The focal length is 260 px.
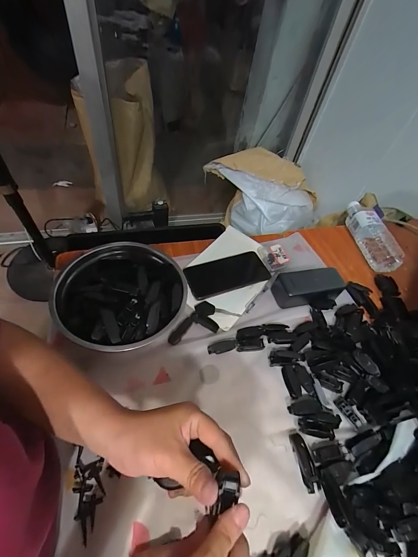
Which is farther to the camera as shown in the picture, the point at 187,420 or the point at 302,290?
the point at 302,290

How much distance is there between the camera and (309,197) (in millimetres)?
1118

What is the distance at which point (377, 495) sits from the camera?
33.2cm

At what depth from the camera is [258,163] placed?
109.1 cm

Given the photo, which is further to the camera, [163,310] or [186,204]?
[186,204]

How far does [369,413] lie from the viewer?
0.40 m

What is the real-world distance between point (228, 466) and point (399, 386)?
342mm

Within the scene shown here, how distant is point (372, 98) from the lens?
984 millimetres

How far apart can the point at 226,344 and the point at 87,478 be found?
0.25 meters

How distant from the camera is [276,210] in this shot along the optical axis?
1.08 metres

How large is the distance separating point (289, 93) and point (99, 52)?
28.81 inches

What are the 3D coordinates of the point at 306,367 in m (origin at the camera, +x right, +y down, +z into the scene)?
(0.167, 0.151, 0.449)

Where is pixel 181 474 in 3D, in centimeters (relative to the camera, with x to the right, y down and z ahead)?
(-2.2, 15.6, 21.0)

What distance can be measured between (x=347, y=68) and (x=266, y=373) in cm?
108.2

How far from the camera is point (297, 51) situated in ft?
3.20

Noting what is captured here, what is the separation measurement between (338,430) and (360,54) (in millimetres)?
1127

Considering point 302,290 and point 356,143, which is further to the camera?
point 356,143

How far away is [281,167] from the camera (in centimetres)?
107.5

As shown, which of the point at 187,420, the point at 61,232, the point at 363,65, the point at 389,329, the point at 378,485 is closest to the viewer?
the point at 187,420

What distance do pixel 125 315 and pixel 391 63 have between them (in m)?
1.15

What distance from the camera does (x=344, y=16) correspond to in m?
0.81

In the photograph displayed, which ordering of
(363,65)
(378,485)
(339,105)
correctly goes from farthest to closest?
(339,105), (363,65), (378,485)

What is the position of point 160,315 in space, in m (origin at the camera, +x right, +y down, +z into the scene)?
(-0.074, 0.057, 0.406)
